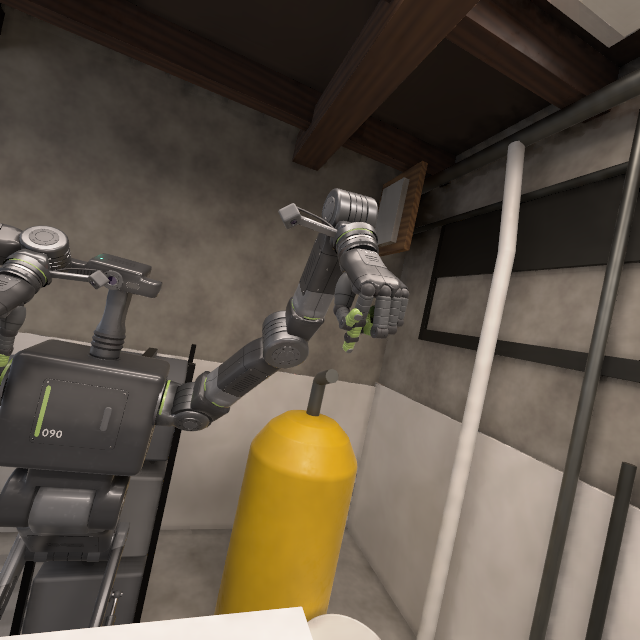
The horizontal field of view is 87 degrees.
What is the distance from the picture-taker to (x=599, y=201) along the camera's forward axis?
1.283 metres

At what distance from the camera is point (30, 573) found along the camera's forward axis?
109.7 centimetres

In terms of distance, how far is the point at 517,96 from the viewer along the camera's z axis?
1587mm

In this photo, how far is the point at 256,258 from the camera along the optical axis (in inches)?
84.06

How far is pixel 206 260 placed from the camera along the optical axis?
203.5 cm

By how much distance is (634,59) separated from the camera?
1.288 meters

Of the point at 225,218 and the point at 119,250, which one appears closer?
the point at 119,250

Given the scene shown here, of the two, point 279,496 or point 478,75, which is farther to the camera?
point 478,75

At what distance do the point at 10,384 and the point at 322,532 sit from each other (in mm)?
1112

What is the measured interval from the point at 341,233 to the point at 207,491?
2.151 meters

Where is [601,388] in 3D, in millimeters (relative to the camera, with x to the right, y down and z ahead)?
(978, 238, 1171)

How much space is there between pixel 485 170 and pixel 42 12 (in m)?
2.233

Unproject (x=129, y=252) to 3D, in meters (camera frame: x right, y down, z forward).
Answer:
(-1.071, -0.379, 1.895)

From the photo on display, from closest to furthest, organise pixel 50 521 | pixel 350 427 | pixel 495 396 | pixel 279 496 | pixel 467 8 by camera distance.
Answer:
pixel 50 521 → pixel 467 8 → pixel 279 496 → pixel 495 396 → pixel 350 427

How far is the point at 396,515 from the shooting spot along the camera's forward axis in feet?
6.496

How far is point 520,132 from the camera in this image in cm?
152.6

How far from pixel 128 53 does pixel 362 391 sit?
2.311 m

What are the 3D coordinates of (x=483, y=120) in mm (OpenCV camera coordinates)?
(872, -1064, 1797)

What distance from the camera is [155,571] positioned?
172.7cm

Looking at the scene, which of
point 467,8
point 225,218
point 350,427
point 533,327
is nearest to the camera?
point 467,8

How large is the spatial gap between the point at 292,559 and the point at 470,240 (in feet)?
5.734

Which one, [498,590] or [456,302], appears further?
[456,302]

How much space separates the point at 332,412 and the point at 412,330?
793mm
